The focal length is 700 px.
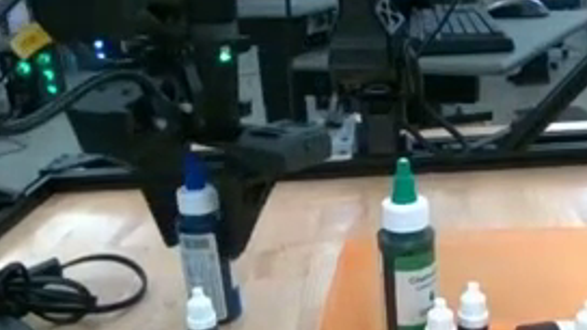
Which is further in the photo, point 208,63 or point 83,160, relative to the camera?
point 83,160

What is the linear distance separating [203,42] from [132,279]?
0.218 m

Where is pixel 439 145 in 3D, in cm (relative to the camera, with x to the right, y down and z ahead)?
(16.2, -2.1, 76.3)

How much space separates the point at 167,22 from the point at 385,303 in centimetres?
20.5

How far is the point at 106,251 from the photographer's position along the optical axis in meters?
0.612

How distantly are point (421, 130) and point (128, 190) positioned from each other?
330mm

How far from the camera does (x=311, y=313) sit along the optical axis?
1.552 feet

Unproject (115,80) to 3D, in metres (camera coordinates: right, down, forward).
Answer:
(-0.096, -0.045, 0.404)

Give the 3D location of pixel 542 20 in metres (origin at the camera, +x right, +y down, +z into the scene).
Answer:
(0.470, -0.272, 1.291)

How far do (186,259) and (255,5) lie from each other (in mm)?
822

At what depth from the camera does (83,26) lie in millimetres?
373

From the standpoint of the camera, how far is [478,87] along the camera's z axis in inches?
39.10

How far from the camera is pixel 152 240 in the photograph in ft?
2.041

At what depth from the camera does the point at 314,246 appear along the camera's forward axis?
580 mm

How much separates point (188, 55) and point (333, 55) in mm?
319

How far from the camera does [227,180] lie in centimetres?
44.8

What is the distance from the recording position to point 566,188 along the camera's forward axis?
0.643 metres

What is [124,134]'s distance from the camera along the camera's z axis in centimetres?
40.8

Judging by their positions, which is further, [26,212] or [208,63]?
[26,212]

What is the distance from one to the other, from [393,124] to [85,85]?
16.55 inches
